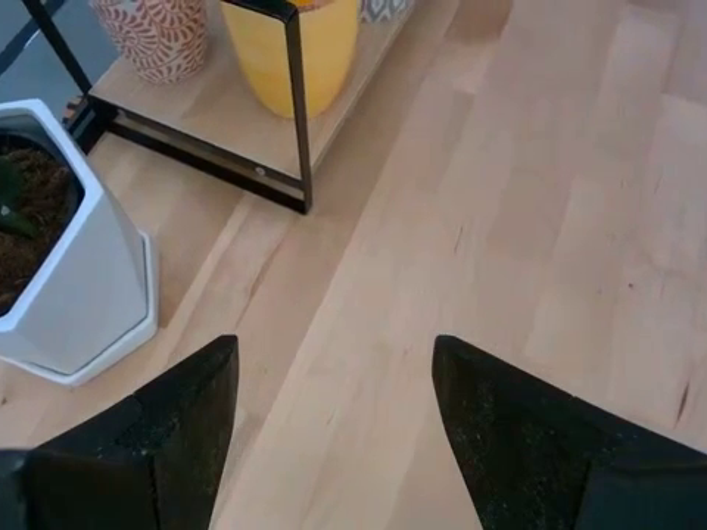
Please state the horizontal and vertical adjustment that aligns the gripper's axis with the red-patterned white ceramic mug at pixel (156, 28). left 10.4 centimeters and up 10.1 centimeters
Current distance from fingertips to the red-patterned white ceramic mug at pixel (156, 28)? 30.9 centimeters
